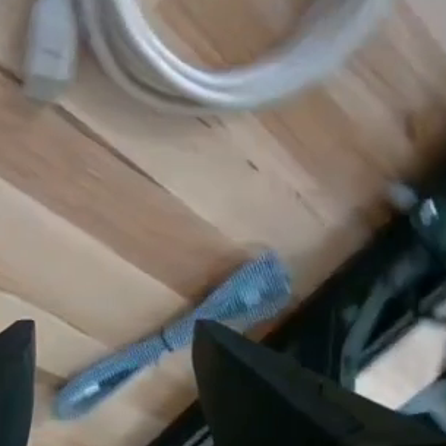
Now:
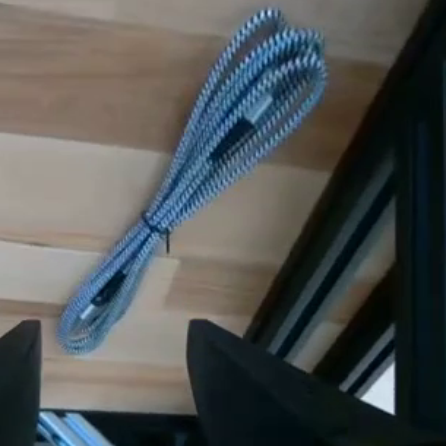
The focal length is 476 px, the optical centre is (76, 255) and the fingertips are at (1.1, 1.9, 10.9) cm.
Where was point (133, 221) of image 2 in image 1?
[148, 335]
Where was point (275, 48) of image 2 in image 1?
[269, 272]
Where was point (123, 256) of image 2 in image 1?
[138, 357]
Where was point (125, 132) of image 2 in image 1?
[172, 279]
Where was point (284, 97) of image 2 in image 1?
[267, 298]
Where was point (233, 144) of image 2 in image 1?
[234, 312]
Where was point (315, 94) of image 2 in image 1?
[282, 304]
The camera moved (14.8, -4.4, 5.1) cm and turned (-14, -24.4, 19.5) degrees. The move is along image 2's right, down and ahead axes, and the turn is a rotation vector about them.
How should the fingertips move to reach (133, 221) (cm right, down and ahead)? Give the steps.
In image 1: (148, 335)
Lens distortion: small
Corrected for the turn = (148, 335) rotated by (14, 24.4, -19.5) degrees = (388, 149)
Parallax in x = 388 - 133 = 255 px
Pixels from centre = 388 - 76 = 312 px
Depth = (focal length * move right - pixels from centre * move ahead) / parallax = (476 * 14.8 - 312 * 5.1) / 255 = (7044.8 - 1591.2) / 255 = 5453.6 / 255 = 21.4 cm
Right of the camera = (x - centre x) * depth / focal length = (133 - 76) * 21.4 / 476 = 2.6 cm
Down from the camera = (y - centre y) * depth / focal length = (221 - 255) * 21.4 / 476 = -1.5 cm
From the fingertips = (right, down, depth) - fingertips = (2.6, -1.5, 21.4) - (1.1, 1.9, 10.9) = (1.5, -3.4, 10.5) cm
Is that point where the fingertips would close? no
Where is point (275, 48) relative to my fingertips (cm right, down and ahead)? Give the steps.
In image 1: (269, 272)
Lens distortion: small
Corrected for the turn = (269, 272) rotated by (14, 24.4, -19.5) degrees = (559, 2)
Parallax in x = 559 - 275 = 284 px
Pixels from centre = 559 - 76 = 483 px
Depth = (focal length * move right - pixels from centre * move ahead) / parallax = (476 * 14.8 - 483 * 5.1) / 284 = (7044.8 - 2463.3) / 284 = 4581.5 / 284 = 16.1 cm
Right of the camera = (x - centre x) * depth / focal length = (275 - 76) * 16.1 / 476 = 6.7 cm
Down from the camera = (y - centre y) * depth / focal length = (48 - 255) * 16.1 / 476 = -7.0 cm
From the fingertips = (right, down, depth) - fingertips = (6.7, -7.0, 16.1) - (1.1, 1.9, 10.9) = (5.6, -8.9, 5.2) cm
Is that point where the fingertips would close? no
